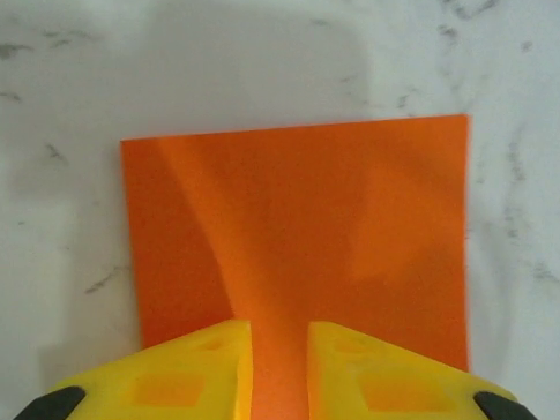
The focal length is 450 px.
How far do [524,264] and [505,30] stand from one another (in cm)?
8.1

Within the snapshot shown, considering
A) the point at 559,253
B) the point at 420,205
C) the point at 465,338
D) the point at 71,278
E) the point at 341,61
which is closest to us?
the point at 71,278

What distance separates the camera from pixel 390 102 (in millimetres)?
109

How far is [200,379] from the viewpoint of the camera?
68mm

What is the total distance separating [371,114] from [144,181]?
2.20 inches

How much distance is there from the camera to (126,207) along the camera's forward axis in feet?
0.252

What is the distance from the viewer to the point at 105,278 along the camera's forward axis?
77 mm

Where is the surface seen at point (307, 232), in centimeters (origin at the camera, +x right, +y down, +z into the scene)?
(0.6, 0.5, 9.9)

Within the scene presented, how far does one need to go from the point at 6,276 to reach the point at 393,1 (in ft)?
0.318

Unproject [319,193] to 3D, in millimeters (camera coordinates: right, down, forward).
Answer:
(9, -4, 99)

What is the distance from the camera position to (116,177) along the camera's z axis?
0.075 meters

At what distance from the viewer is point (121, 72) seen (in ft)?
0.239

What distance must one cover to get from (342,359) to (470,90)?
90mm

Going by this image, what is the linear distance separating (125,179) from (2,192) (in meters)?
0.018

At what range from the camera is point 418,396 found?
0.227 feet

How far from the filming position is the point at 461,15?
11.9cm

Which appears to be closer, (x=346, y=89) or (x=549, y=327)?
(x=346, y=89)

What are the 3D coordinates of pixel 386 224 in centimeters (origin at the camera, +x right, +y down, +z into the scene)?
(2.7, 0.4, 11.4)

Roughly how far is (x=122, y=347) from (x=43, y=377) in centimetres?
1.3

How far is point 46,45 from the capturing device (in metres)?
0.066

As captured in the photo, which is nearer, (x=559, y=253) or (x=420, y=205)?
(x=420, y=205)

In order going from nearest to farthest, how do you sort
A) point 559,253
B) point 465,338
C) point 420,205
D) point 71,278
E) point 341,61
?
point 71,278
point 341,61
point 420,205
point 465,338
point 559,253

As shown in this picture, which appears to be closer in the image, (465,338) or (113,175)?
(113,175)
